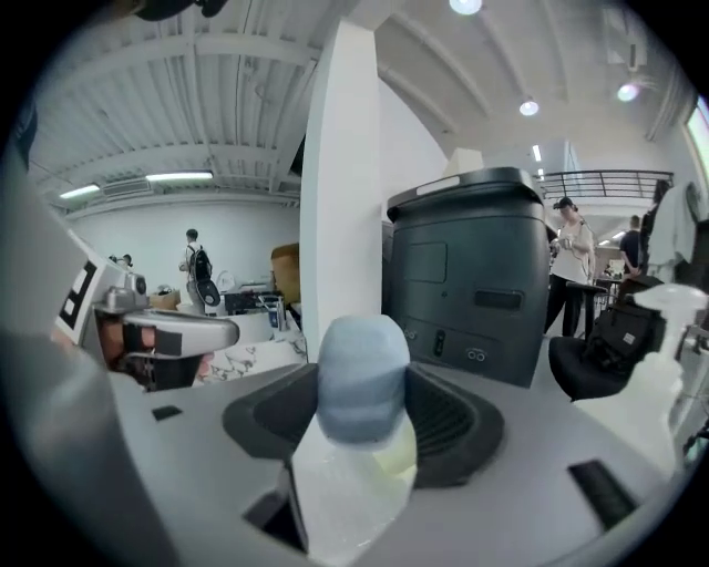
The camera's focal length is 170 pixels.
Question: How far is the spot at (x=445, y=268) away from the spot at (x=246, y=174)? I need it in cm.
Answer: That's roughly 391.5 cm.

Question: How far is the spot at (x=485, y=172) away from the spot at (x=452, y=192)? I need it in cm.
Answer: That's roughly 9.9 cm.

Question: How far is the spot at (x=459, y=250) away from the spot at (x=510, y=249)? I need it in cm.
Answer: That's roughly 13.4 cm.

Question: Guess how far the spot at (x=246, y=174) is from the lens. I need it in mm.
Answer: Roughly 2612 mm.

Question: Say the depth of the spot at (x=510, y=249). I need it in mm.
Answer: The spot at (x=510, y=249) sits about 322 mm away.

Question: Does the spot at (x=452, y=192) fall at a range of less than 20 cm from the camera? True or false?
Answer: False

